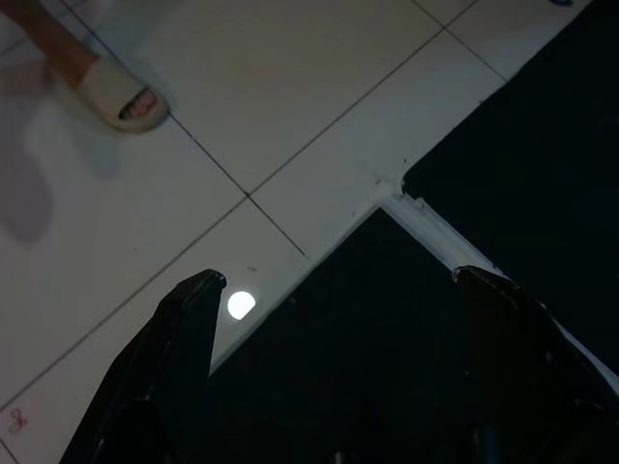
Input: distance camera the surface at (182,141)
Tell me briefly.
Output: Approximately 0.765 metres.
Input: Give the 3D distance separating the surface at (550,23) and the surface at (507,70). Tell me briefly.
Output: I get 0.163 metres.
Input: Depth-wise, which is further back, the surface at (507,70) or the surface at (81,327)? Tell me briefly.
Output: The surface at (507,70) is the farther one.
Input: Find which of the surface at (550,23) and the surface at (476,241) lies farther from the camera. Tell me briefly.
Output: The surface at (550,23) is further.
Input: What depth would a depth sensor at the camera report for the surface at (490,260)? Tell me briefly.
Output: Approximately 0.705 metres.
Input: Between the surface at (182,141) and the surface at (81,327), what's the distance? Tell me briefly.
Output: That's roughly 0.379 metres.
